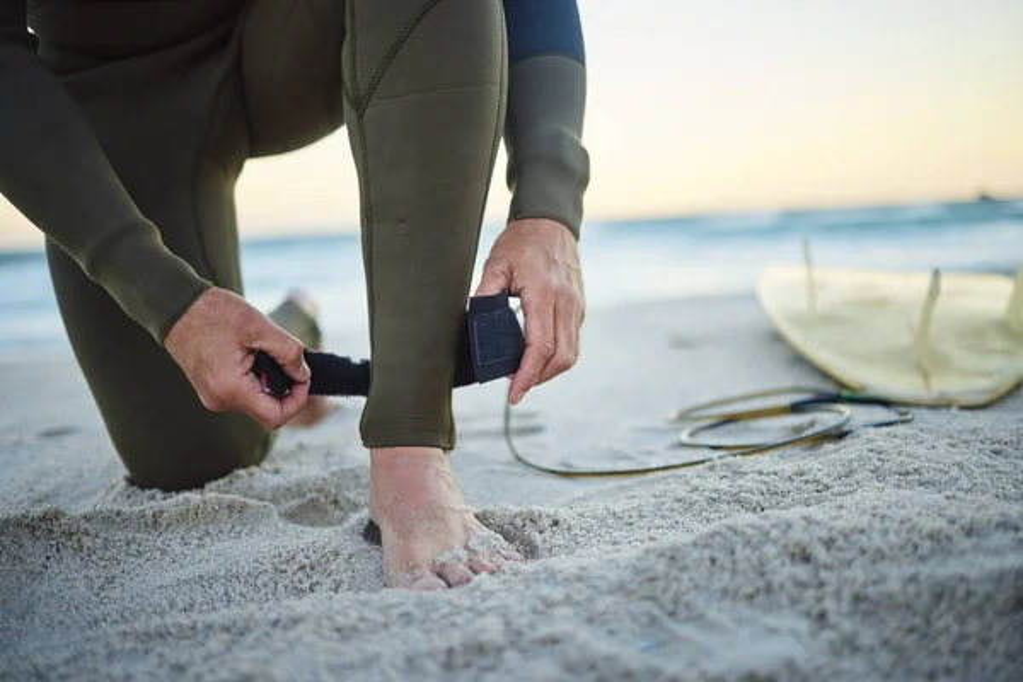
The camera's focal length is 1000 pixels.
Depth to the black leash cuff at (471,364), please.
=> 94.4 centimetres
